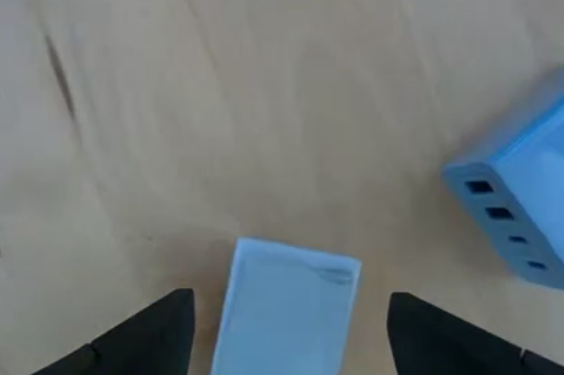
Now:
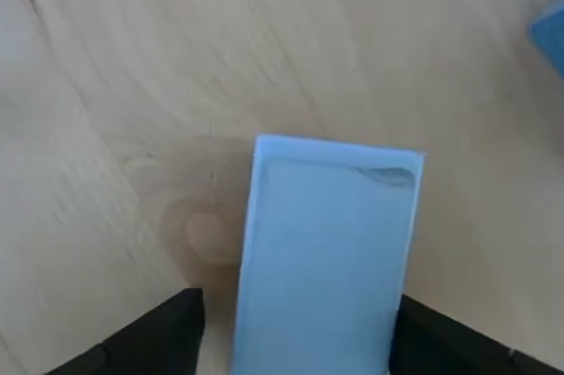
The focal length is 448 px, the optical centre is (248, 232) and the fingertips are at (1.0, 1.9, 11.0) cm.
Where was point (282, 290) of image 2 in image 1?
[248, 360]
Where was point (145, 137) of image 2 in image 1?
[147, 224]
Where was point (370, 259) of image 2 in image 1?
[318, 339]
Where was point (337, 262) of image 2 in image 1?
[293, 341]
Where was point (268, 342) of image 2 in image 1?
out of view
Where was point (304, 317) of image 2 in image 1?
out of view
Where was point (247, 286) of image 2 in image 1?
[221, 359]
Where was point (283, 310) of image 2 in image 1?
out of view
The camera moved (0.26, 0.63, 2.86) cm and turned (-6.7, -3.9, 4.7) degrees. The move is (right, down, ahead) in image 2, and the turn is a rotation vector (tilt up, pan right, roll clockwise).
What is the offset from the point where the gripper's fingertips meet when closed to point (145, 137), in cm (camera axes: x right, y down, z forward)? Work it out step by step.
Same point in image 1: (147, 224)
Lens distortion: small
Corrected for the turn = (147, 224) rotated by (6.7, 3.9, -4.7) degrees = (175, 179)
Disparity in y = 179 − 137 = 42 px
Pixels from centre = 179 − 232 = -53 px
Depth = (focal length × move down − pixels from centre × move ahead) ÷ disparity = (448 × 0.63 − (-53) × 2.86) ÷ 42 = (282.24 − (-151.58)) ÷ 42 = 433.82 ÷ 42 = 10.3 cm
Right of the camera = (x − centre x) × depth ÷ focal length = (145 − 248) × 10.3 ÷ 448 = -2.4 cm
Down from the camera = (y − centre y) × depth ÷ focal length = (137 − 232) × 10.3 ÷ 448 = -2.2 cm
From the fingertips = (right, down, depth) − fingertips = (-2.4, -2.2, 10.3) − (1.0, 1.9, 11.0) = (-3.4, -4.1, -0.7) cm
Would closing now pinch that exact spot? no
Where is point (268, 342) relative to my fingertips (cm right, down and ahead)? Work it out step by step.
Same point in image 1: out of view, so can't triangulate
Depth by eye ≈ 9.3 cm
Right of the camera = (x − centre x) × depth ÷ focal length = (268 − 248) × 9.3 ÷ 448 = 0.4 cm
Down from the camera = (y − centre y) × depth ÷ focal length = (342 − 232) × 9.3 ÷ 448 = 2.3 cm
From the fingertips = (right, down, depth) − fingertips = (0.4, 2.3, 9.3) − (1.0, 1.9, 11.0) = (-0.6, 0.4, -1.7) cm
Would closing now pinch that exact spot? yes
